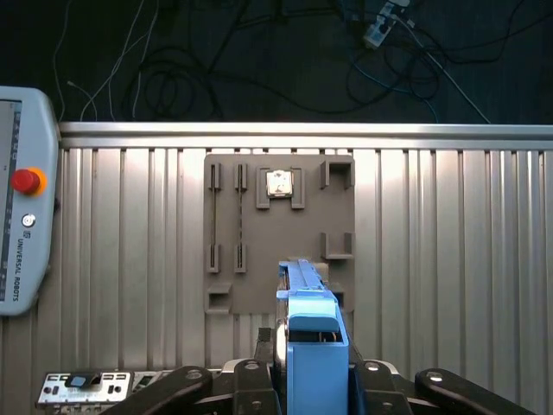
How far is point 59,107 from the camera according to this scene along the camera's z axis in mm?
1317

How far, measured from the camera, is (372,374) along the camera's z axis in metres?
0.105

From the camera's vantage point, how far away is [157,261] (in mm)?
474

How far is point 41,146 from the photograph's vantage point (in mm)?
442

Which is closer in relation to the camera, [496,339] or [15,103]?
[15,103]

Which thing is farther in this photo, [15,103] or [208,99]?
[208,99]

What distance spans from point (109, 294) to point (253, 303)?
0.660 ft

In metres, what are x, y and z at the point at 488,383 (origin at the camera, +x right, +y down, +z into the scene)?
(0.298, 0.240, 0.474)

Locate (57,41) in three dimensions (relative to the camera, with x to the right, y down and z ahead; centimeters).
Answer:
(-85.7, -66.8, 132.3)

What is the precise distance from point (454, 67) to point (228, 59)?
894mm

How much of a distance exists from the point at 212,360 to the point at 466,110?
135.2cm

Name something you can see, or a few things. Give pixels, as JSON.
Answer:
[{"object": "disk", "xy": [304, 290]}]

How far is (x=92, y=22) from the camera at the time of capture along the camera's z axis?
1325 mm

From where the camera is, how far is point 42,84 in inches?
51.89

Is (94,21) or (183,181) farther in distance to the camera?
(94,21)

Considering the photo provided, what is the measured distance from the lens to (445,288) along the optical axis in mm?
480

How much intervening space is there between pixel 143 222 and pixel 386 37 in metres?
1.276

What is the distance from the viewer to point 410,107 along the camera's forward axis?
52.68 inches
